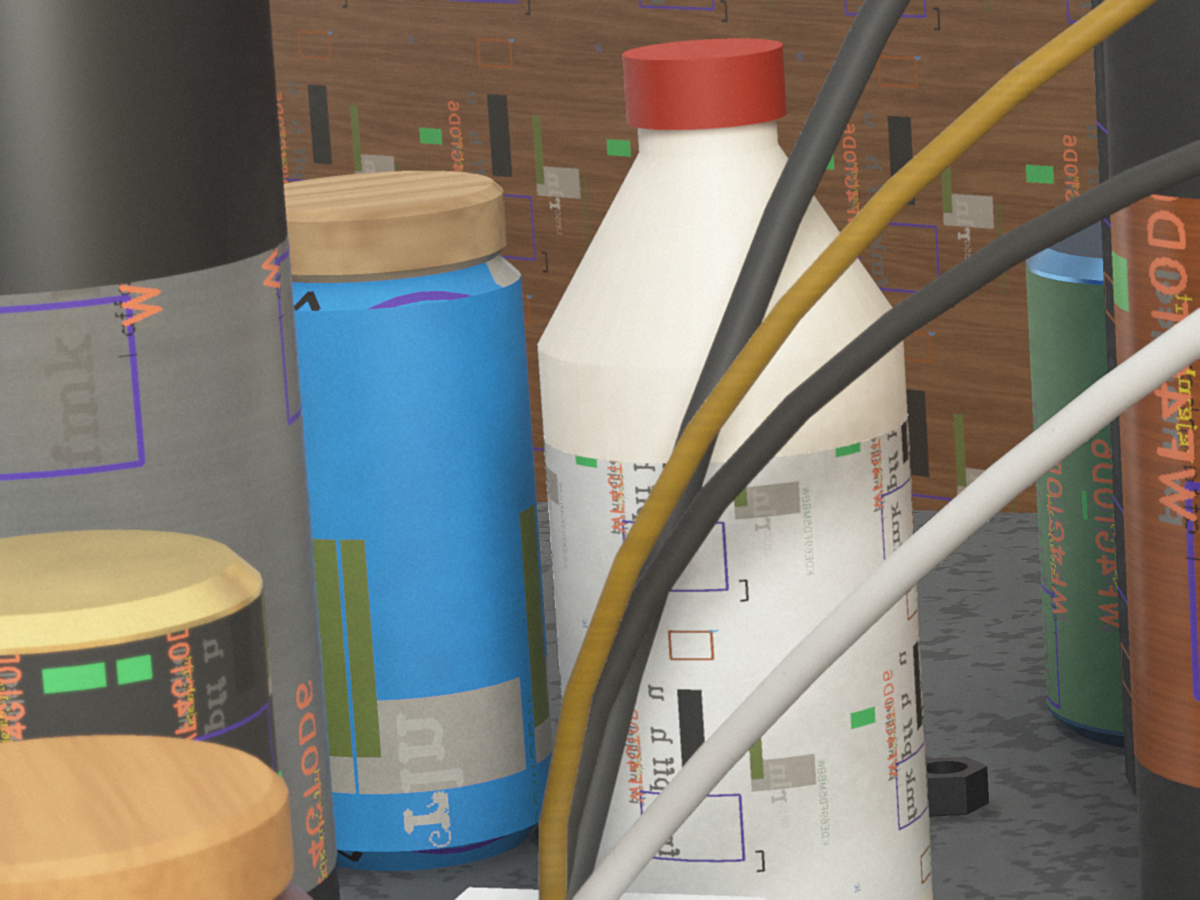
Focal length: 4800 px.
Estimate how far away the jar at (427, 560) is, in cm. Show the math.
Actual size ≈ 14.7 cm
Endpoints: (397, 171), (452, 865)
Size in the image = √((452 - 397)² + (865 - 171)²) = 696 px
Depth = focal length × actual size / size in the image = 4800 × 14.7 / 696 = 101.4 cm
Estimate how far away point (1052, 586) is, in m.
1.070
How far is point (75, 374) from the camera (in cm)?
81.2
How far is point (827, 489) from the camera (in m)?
0.882
